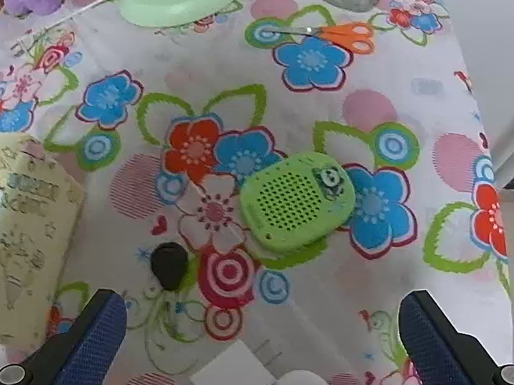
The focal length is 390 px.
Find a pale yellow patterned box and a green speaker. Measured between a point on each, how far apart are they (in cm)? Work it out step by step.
Pale yellow patterned box: at (40, 207), depth ≈ 26.4 cm
Green speaker: at (297, 199), depth ≈ 31.2 cm
Gap in the image plane ≈ 20.1 cm
Depth gap = 31.2 - 26.4 = 4.8 cm
Total distance = √(gap in the image plane² + depth gap²) = √(20.1² + 4.8²) = 20.7 cm
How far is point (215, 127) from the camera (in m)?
0.358
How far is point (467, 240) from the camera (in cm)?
29.2
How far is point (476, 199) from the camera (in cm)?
30.9
